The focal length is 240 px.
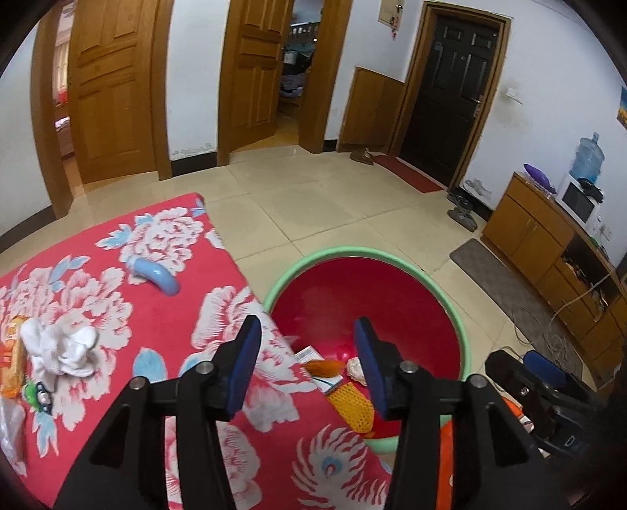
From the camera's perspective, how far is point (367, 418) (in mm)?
348

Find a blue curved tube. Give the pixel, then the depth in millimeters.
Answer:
(157, 274), 193 millimeters

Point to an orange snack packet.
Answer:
(12, 361)

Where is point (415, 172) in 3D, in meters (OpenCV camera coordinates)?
(1.076, -0.898, 2.225)

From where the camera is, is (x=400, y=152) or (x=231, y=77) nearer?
(x=231, y=77)

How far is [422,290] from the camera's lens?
300 mm

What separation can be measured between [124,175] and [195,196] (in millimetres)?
1773

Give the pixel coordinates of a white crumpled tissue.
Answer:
(59, 347)

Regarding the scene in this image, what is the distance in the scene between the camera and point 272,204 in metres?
1.341

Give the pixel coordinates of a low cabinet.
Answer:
[549, 251]

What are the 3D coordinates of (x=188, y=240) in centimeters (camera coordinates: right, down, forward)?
(-14.5, -2.3, 25.9)

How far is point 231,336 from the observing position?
0.185 metres

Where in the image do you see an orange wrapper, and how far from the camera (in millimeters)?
(325, 367), 369 millimeters

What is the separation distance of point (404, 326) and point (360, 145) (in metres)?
2.360

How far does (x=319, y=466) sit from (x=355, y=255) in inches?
9.81

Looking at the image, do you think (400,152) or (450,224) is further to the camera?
(400,152)

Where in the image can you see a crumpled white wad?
(355, 369)

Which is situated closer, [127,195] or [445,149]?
[127,195]

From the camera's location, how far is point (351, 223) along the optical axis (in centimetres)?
132.4

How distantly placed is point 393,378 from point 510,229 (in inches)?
70.01

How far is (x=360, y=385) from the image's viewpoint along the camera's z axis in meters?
0.408

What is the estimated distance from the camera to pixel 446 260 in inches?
48.69

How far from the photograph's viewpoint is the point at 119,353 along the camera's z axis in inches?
5.78
